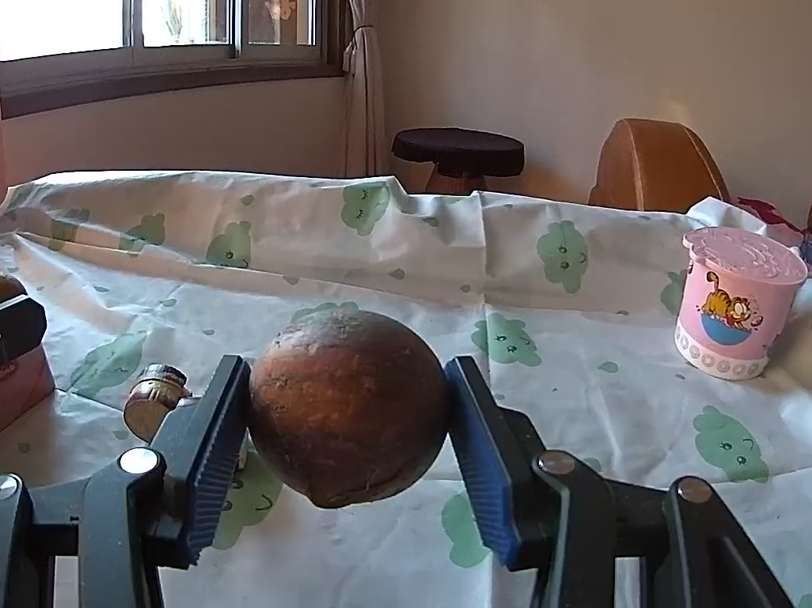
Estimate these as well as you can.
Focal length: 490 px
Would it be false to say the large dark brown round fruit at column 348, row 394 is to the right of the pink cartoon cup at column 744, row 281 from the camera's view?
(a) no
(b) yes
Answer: b
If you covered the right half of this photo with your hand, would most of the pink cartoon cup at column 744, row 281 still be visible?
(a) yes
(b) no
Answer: b
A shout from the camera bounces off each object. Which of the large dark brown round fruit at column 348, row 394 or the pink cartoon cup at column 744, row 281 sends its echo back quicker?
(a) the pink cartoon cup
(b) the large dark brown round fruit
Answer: b
